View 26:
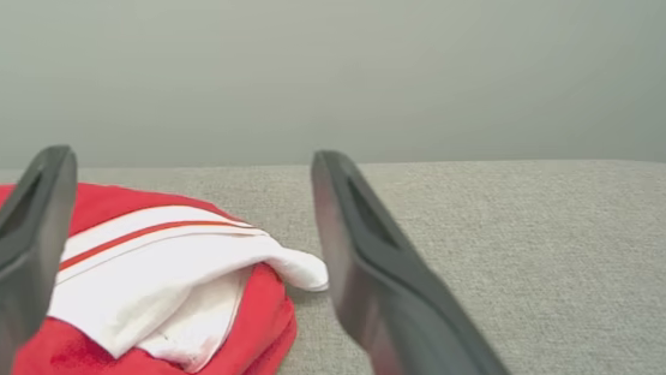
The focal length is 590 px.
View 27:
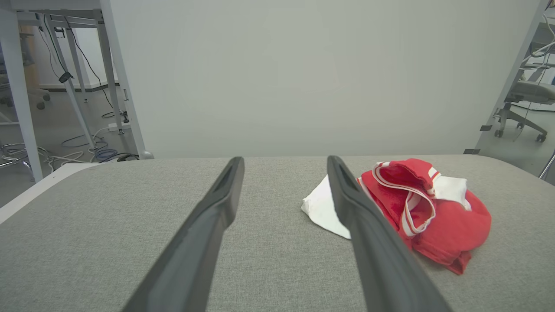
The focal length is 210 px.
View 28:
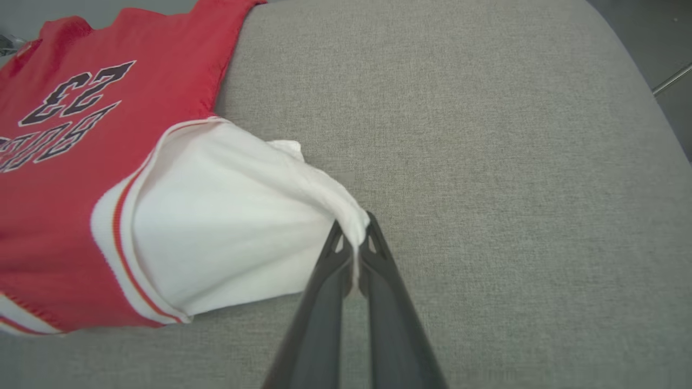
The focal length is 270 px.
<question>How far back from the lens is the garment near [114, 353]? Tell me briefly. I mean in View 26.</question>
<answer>It's about 0.24 m away.</answer>
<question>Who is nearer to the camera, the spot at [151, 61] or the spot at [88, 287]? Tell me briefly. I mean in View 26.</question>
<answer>That's the spot at [88, 287].</answer>
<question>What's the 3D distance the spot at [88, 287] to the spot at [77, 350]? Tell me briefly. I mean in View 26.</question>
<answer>roughly 0.03 m</answer>
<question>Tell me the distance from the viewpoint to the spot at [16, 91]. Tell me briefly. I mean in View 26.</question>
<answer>0.65 m from the camera.</answer>
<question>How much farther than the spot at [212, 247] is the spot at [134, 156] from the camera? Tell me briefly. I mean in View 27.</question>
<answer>By about 1.03 m.</answer>
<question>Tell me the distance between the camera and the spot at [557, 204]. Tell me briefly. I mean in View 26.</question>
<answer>Depth: 0.45 m.</answer>
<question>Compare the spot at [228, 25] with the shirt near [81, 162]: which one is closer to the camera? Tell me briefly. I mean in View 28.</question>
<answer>The shirt near [81, 162] is closer.</answer>
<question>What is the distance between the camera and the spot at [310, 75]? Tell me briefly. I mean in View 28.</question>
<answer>Maybe 0.22 m.</answer>
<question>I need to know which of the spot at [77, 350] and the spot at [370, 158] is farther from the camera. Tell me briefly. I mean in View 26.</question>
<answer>It would be the spot at [370, 158].</answer>
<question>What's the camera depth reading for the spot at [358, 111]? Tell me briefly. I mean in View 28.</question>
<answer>Maybe 0.21 m.</answer>
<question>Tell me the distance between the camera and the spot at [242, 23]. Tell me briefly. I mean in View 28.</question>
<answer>Somewhere near 0.27 m.</answer>
